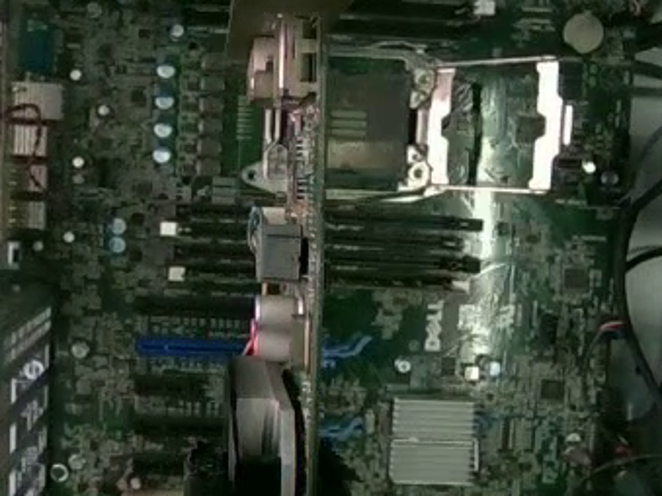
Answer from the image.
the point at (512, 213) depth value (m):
0.40
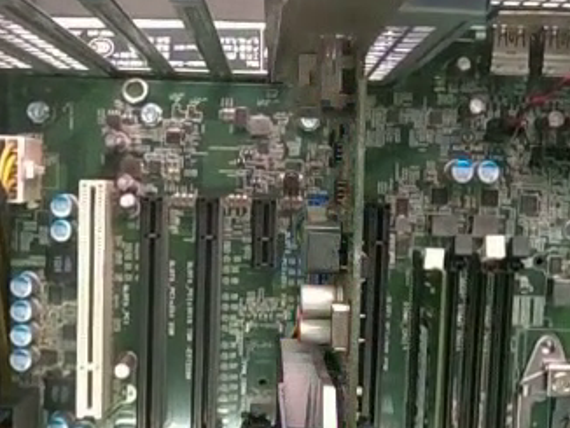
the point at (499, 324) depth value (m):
0.26
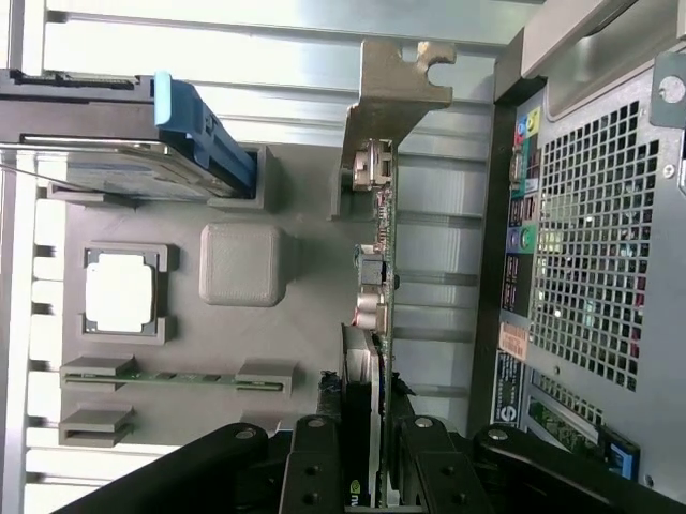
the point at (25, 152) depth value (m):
0.14
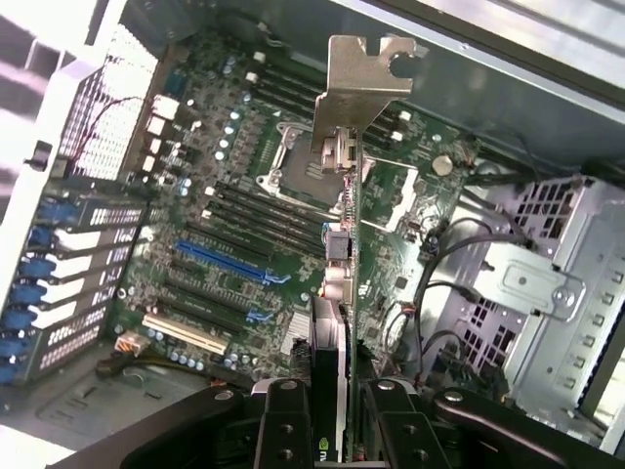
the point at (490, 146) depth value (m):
0.39
